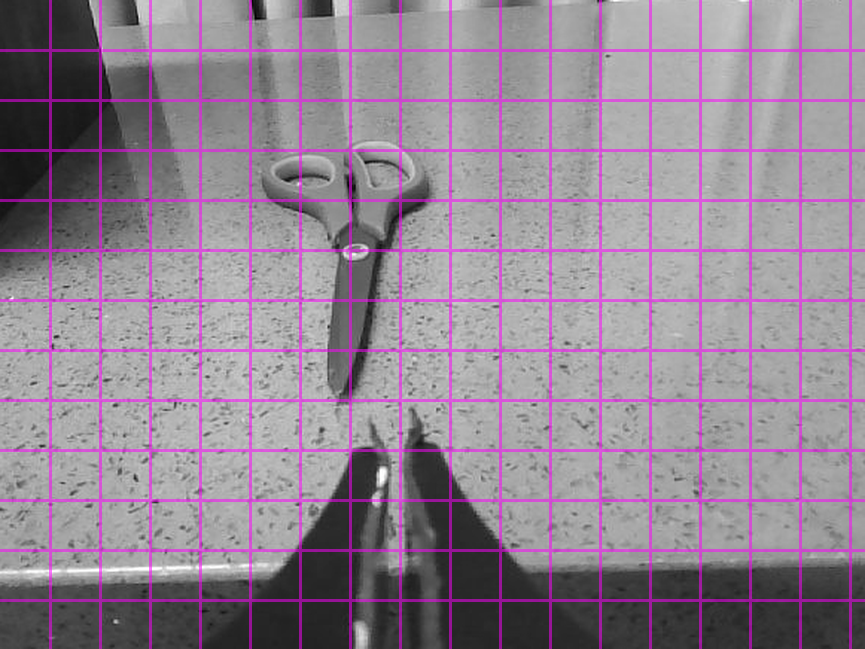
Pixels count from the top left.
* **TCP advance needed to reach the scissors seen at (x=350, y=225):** 7.8 inches
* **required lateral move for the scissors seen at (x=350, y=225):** Left
